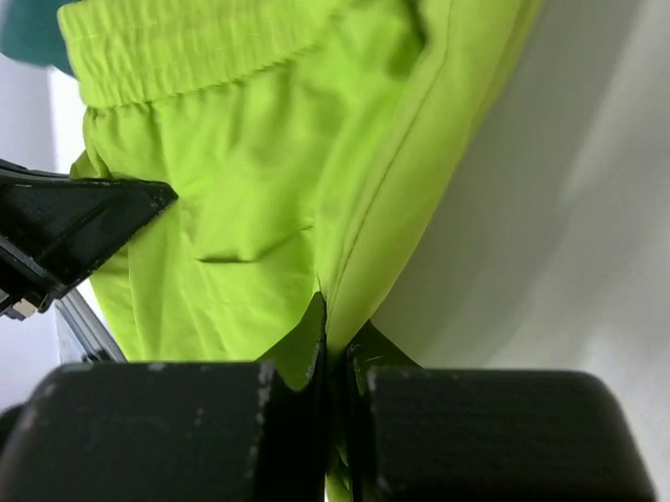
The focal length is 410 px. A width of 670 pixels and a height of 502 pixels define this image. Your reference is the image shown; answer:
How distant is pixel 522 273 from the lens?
0.576ft

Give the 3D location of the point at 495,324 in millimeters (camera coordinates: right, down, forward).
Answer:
(72, 35, 187)

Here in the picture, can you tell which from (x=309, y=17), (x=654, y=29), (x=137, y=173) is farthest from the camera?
(x=137, y=173)

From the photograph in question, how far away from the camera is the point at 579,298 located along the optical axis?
0.535 ft

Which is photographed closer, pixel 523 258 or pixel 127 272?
pixel 523 258

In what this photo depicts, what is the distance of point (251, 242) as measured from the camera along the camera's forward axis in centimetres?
23.3

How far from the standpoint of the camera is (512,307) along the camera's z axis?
18.1cm

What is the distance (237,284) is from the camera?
9.65 inches

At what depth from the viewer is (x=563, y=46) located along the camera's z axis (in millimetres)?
152

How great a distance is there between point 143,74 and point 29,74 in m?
0.43

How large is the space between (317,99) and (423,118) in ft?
0.29

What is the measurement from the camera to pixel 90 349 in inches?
24.12

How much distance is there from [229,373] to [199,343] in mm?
260

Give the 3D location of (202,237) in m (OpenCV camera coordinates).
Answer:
(-0.086, -0.007, 0.256)

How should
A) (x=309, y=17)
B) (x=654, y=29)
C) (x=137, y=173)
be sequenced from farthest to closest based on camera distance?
(x=137, y=173), (x=309, y=17), (x=654, y=29)

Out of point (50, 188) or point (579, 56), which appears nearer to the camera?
point (579, 56)

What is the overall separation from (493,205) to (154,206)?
0.673ft

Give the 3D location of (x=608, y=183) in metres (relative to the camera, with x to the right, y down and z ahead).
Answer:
(0.101, -0.025, 0.150)

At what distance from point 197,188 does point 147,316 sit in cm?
9.7

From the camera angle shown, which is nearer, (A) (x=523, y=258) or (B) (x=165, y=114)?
(A) (x=523, y=258)

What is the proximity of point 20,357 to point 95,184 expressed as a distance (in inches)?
25.74

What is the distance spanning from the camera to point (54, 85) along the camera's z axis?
55.3 centimetres

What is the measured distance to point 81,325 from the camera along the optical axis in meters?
0.62
